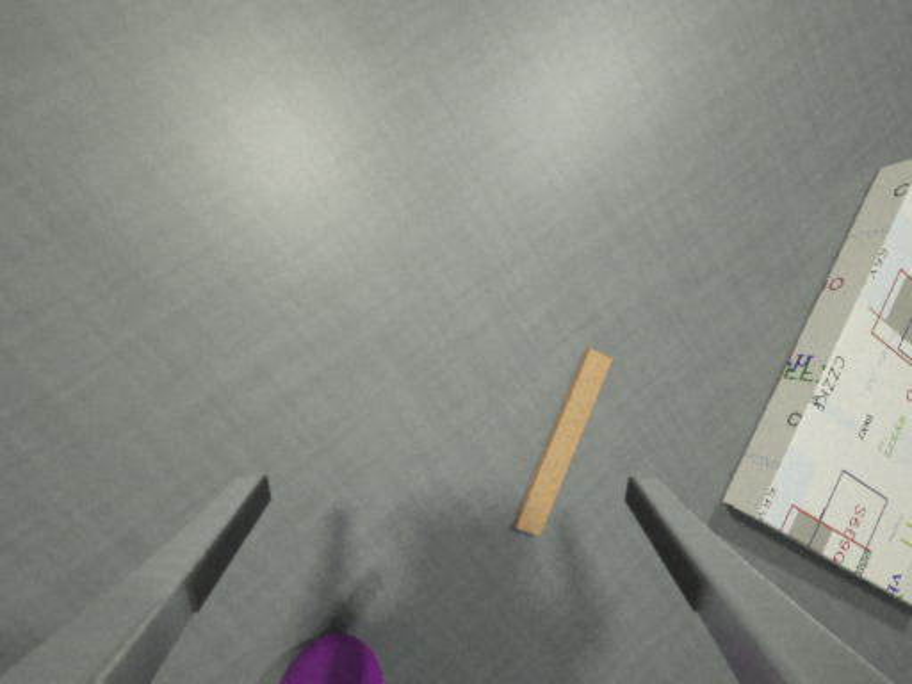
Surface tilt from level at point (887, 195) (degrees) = 90
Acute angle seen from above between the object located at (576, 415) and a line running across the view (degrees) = 66
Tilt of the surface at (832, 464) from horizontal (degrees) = 0
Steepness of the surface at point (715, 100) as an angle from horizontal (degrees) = 0
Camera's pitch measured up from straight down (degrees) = 14
